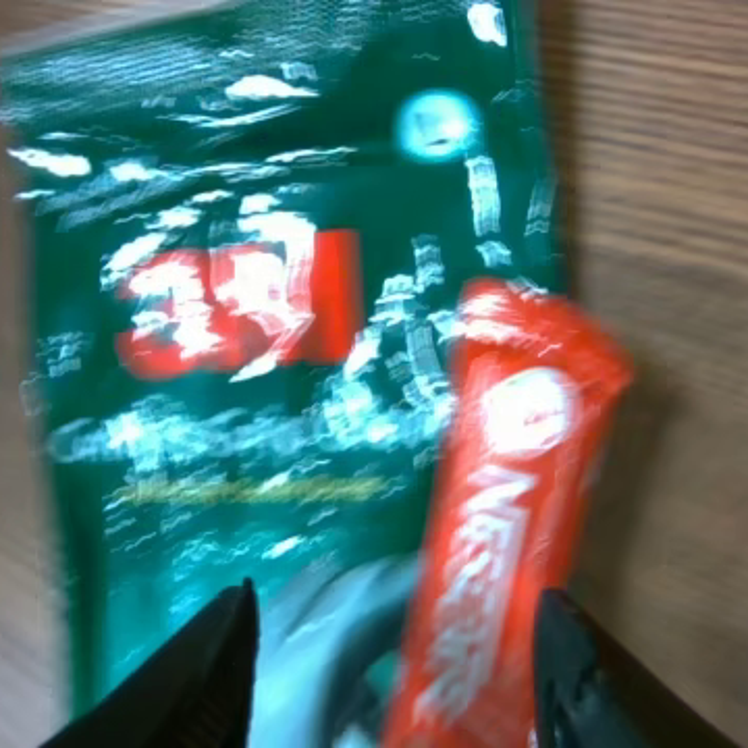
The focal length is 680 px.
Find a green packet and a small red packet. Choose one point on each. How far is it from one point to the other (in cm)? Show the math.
Green packet: at (279, 152), depth ≈ 15.6 cm
Small red packet: at (541, 370), depth ≈ 12.5 cm
Gap across the image ≈ 7.4 cm
Depth gap = 15.6 - 12.5 = 3.1 cm
Total distance = sqrt(gap across the image^2 + depth gap^2) = sqrt(7.4^2 + 3.1^2) = 8.0 cm
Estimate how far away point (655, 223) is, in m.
0.136
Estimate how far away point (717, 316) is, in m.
0.132
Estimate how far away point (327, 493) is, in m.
0.148
